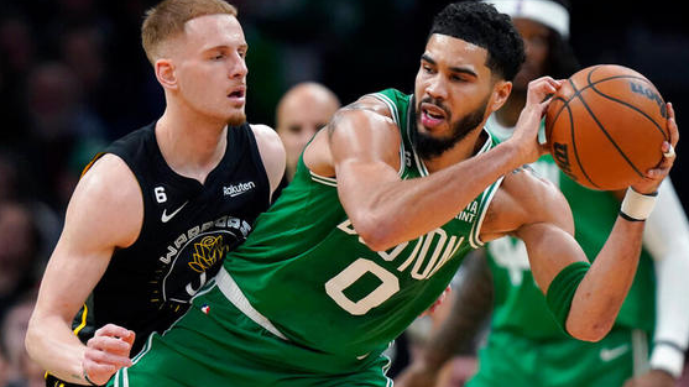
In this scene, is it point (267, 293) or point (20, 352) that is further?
point (20, 352)

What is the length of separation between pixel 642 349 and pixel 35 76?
10456 millimetres

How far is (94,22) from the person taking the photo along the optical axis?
74.2 feet

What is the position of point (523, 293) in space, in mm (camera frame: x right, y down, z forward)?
(821, 459, 11803)

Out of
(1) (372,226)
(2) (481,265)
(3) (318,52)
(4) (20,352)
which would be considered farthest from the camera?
(3) (318,52)

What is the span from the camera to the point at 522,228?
981cm

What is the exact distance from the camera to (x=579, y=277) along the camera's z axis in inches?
372

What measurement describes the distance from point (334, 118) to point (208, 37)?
888mm

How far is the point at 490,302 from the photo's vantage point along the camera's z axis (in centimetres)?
1298

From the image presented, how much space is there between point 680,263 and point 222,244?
2.47 metres

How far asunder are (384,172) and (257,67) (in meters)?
12.3

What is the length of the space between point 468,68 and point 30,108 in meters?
12.6

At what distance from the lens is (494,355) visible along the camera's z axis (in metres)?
12.1

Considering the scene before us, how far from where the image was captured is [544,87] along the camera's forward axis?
29.2ft

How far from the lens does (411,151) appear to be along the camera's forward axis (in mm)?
9272

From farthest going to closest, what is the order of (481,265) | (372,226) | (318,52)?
(318,52) → (481,265) → (372,226)

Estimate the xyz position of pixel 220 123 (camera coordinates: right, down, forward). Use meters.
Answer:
(-0.48, -0.27, 9.91)

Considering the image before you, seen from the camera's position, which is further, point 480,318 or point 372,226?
point 480,318

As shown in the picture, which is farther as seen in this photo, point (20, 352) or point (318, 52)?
point (318, 52)

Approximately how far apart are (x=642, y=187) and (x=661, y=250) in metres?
2.68

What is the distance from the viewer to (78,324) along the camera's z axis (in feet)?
33.3

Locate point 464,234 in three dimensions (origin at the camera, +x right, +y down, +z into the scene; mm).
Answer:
(443, 151, 9514)

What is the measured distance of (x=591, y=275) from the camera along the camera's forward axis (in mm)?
9302
